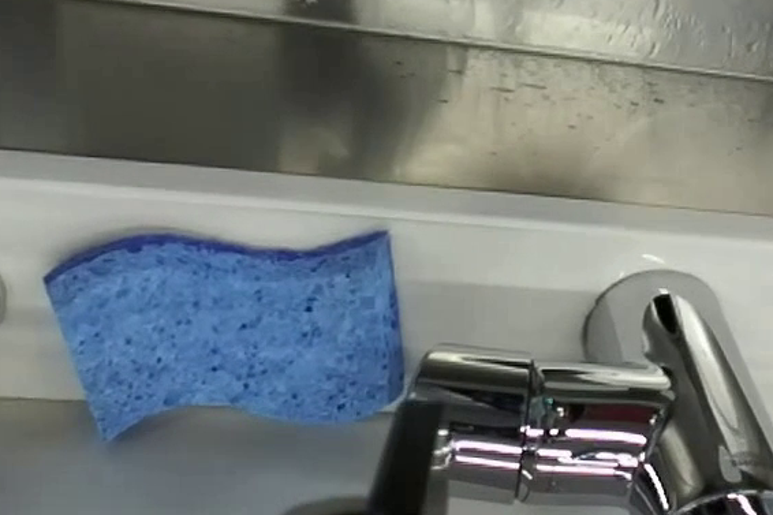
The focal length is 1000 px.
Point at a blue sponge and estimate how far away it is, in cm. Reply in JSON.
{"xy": [202, 320], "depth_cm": 33.0}
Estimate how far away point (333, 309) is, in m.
0.34
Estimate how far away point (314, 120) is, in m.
0.40
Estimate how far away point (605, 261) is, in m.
0.36
